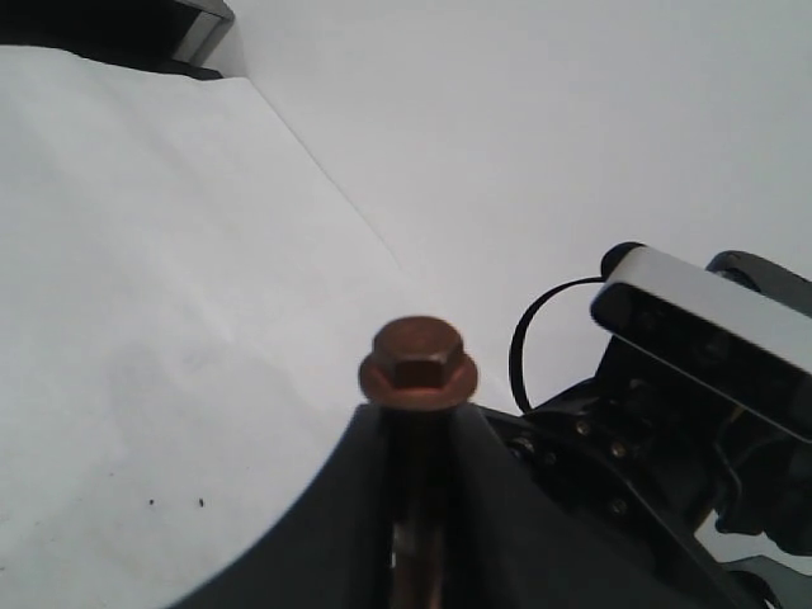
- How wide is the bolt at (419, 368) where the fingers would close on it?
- 19 mm
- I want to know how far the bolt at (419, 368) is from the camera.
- 99 mm
